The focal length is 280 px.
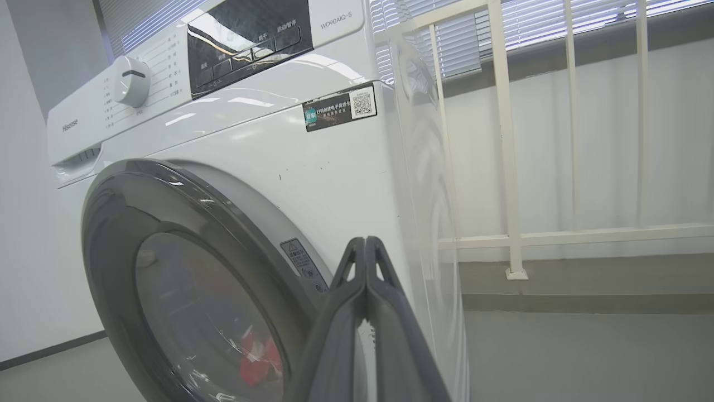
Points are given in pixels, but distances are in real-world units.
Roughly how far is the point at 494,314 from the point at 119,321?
0.986 metres

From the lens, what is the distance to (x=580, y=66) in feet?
2.695

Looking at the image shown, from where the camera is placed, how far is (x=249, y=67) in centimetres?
25.2

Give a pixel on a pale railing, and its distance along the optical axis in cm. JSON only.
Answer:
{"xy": [507, 140], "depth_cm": 90.7}

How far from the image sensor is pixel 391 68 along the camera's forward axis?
23.1cm

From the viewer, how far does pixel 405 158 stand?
0.239 meters

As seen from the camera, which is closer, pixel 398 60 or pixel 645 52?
pixel 398 60

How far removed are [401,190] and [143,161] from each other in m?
0.265

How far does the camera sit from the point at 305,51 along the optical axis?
0.225 metres

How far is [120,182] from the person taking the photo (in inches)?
11.68

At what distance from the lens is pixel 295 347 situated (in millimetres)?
248

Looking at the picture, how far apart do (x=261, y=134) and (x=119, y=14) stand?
6.338ft

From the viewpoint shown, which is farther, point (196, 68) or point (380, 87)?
point (196, 68)

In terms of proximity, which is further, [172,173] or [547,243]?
[547,243]

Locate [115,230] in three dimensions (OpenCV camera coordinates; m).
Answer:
(-0.308, 0.038, 0.342)

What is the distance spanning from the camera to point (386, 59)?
221mm

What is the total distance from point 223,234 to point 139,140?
0.207 m

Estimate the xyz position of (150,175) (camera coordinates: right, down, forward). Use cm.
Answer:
(-20.5, -2.5, 27.0)
